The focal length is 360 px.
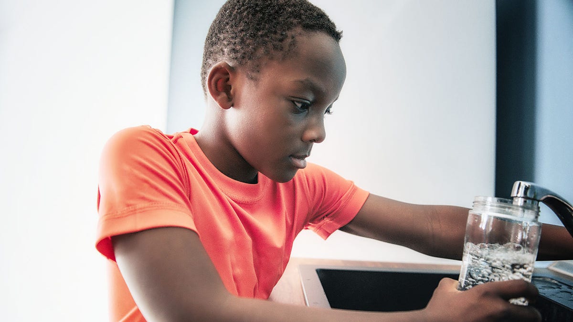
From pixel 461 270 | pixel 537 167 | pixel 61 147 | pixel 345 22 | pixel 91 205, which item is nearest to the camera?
pixel 461 270

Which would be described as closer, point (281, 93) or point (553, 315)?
point (281, 93)

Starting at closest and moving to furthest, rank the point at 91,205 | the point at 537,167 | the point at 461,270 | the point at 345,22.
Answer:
the point at 461,270 → the point at 91,205 → the point at 537,167 → the point at 345,22

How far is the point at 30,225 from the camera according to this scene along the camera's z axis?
2.08 ft

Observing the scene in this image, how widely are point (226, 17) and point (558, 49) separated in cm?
97

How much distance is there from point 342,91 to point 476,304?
3.18ft

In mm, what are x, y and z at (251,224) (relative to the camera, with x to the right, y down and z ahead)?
(-65, 118, 673)

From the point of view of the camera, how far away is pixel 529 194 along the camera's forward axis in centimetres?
50

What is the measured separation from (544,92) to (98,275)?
1.36m

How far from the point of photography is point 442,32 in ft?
4.26

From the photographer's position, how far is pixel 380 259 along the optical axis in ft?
4.38

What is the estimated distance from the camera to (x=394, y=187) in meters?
1.31

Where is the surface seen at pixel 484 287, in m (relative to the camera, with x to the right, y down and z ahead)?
(0.24, 0.15, 0.43)

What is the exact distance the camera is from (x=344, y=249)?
4.33ft

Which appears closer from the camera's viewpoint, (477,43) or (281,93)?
(281,93)

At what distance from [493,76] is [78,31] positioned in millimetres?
1292

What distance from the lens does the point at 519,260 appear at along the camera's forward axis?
470mm

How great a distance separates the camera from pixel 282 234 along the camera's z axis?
733 mm

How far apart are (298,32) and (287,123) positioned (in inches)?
6.0

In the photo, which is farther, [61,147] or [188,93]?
[188,93]

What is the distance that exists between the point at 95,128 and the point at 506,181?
1.26m

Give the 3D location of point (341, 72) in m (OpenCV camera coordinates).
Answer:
(0.09, -0.15, 0.62)

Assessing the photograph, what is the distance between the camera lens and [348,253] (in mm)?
1321
